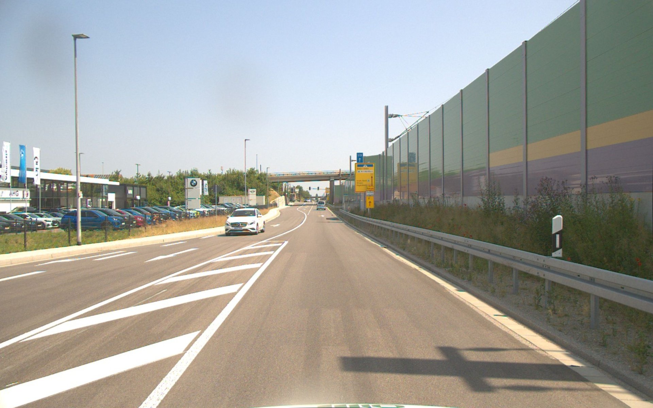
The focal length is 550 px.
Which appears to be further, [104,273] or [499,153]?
[499,153]

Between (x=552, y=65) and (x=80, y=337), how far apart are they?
44.6ft

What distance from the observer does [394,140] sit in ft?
167

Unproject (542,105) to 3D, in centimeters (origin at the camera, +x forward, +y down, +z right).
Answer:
(1585, -263, 610)

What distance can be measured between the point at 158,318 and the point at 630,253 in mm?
7253

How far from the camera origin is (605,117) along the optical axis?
40.8 feet

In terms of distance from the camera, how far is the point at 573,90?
13.9m

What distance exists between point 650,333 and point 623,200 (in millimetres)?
5871

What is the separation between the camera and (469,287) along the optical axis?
10.1 m

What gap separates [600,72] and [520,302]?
6989 millimetres

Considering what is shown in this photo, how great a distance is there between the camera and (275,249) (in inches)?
763

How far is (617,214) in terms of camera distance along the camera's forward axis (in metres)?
9.82

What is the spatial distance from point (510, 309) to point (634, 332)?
80.4 inches

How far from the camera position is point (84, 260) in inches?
694

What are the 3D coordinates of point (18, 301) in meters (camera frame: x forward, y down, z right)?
(9.22, 1.62, -5.25)

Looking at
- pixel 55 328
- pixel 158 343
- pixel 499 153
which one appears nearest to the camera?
pixel 158 343

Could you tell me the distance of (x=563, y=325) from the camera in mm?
6672

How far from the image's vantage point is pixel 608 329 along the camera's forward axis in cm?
644

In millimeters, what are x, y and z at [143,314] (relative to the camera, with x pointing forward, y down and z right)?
(7661, 1509, -2636)

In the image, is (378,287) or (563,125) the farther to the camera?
(563,125)

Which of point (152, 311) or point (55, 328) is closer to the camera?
point (55, 328)

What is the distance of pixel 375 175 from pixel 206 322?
5074 centimetres

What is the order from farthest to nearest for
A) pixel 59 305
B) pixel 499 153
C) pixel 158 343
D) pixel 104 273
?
pixel 499 153
pixel 104 273
pixel 59 305
pixel 158 343
